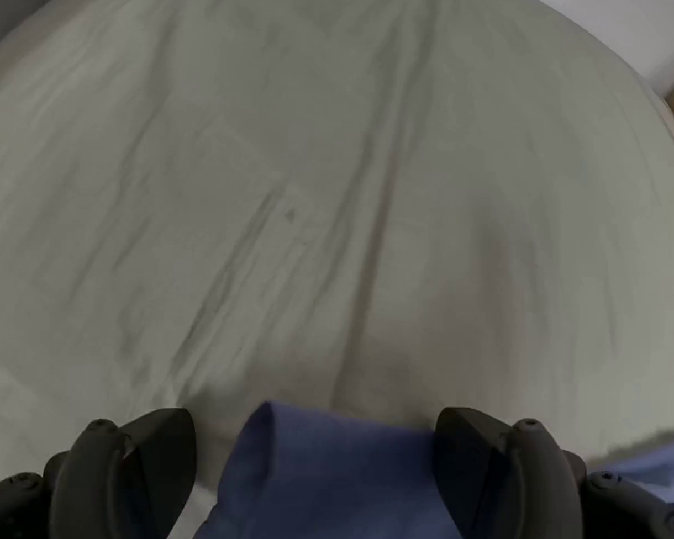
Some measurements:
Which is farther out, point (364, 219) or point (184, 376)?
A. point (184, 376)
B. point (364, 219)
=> B
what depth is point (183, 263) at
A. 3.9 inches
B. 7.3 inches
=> A
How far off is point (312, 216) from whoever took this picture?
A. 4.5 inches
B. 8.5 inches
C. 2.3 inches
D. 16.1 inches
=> A
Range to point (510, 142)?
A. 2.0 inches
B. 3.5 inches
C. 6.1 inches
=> C
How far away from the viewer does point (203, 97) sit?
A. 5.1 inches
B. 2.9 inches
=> A
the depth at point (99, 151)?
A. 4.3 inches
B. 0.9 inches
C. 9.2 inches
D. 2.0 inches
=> A
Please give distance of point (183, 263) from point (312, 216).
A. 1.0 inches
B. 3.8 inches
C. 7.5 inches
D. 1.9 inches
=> D
